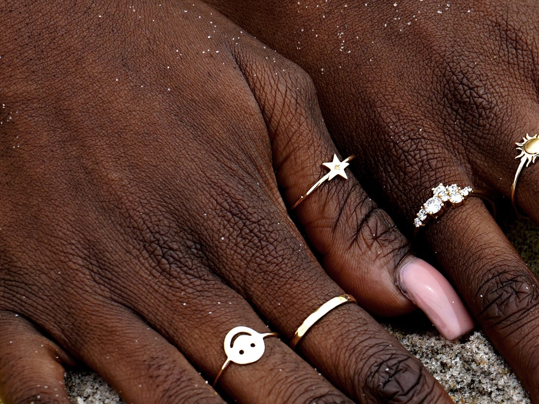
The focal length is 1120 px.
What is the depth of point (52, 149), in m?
0.257
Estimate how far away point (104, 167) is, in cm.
25.7
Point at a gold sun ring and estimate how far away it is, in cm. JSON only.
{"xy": [531, 155], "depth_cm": 27.2}
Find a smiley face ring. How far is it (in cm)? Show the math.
Position in the image: (243, 347)
Opposite edges: (212, 383), (276, 332)
Apparent size = sqrt((276 - 212)^2 + (383 - 332)^2) = 82 px
Physical size: about 1.8 cm
Depth = focal length * physical size / apparent size = 1120 * 1.8 / 82 = 24.6 cm
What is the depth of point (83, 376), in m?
0.253
